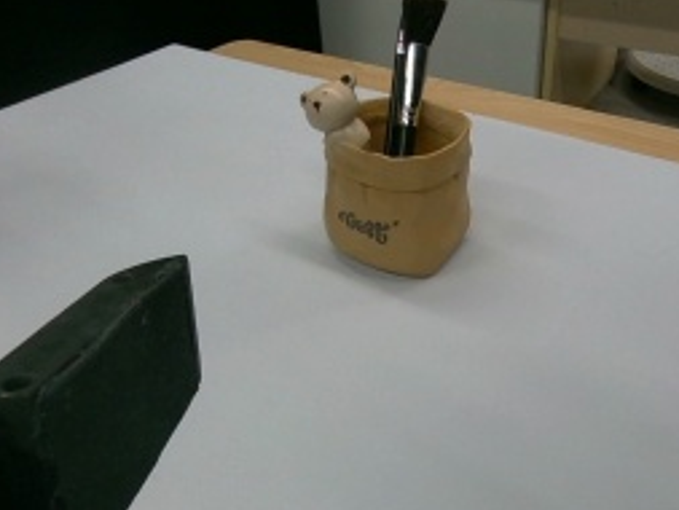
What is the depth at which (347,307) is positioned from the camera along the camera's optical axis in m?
0.312

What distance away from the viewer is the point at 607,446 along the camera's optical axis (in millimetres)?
226

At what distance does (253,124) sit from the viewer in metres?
0.508

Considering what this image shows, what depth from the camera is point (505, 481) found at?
8.74 inches

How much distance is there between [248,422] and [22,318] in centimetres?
15.8

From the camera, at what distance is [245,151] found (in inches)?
18.39

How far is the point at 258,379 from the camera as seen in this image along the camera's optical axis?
11.09 inches

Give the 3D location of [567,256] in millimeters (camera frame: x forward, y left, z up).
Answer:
(322, -131, -1)

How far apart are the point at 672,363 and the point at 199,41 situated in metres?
1.560

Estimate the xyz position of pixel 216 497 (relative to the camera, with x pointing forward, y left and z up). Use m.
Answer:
(0.236, 0.047, -0.095)

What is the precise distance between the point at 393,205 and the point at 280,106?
0.274m

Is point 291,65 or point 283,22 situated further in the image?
point 283,22

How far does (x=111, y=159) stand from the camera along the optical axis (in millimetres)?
484

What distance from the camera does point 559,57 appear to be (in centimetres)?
148.3

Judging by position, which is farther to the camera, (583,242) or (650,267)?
(583,242)

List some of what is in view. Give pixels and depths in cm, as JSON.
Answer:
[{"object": "brush", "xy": [409, 52], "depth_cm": 31.7}, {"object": "pot", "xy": [395, 202], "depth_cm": 29.4}]

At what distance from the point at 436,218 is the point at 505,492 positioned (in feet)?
0.453

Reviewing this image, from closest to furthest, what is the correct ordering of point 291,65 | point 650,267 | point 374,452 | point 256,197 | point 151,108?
1. point 374,452
2. point 650,267
3. point 256,197
4. point 151,108
5. point 291,65
